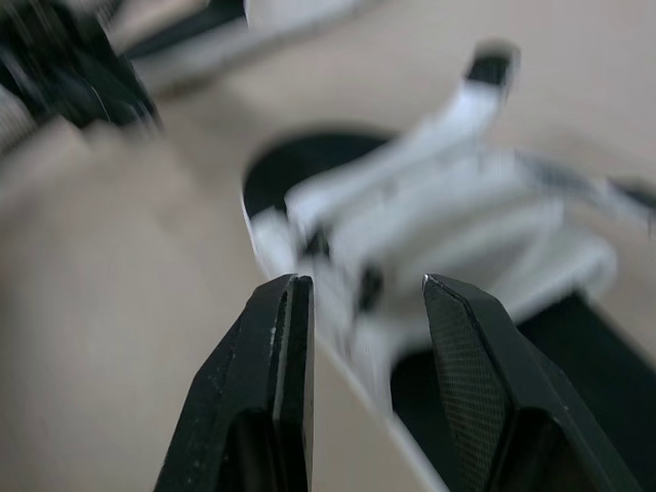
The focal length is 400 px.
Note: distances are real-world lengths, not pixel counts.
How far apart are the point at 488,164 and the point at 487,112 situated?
34 millimetres

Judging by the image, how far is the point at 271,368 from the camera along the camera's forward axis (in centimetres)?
6.1

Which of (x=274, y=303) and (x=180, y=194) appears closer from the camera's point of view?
(x=274, y=303)

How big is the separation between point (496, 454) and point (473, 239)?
7.4 centimetres

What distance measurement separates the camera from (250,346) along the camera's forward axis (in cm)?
6.6

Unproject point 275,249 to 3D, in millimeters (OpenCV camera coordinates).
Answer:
(-20, 1, 152)

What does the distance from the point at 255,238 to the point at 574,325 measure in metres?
0.13

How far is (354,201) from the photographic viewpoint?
135 mm

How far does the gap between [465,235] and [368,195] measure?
0.03 meters

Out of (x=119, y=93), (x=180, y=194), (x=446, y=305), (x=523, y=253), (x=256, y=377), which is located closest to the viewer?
(x=256, y=377)

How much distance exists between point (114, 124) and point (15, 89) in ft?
0.21

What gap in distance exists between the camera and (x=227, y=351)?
2.65 inches

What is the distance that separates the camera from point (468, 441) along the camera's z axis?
7.0 centimetres

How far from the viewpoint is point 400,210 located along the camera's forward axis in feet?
0.42

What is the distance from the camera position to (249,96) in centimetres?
27.8

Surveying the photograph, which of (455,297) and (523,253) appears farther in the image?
(523,253)

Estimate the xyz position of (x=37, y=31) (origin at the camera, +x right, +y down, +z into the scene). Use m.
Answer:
(-0.128, -0.094, 0.176)

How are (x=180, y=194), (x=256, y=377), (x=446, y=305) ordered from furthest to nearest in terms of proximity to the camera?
(x=180, y=194)
(x=446, y=305)
(x=256, y=377)

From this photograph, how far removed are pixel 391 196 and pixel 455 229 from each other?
0.02m

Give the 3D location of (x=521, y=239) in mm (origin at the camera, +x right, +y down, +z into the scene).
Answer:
(62, -2, 131)

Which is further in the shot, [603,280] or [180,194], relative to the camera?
[180,194]

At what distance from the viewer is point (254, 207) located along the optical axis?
195mm

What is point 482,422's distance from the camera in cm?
6.5
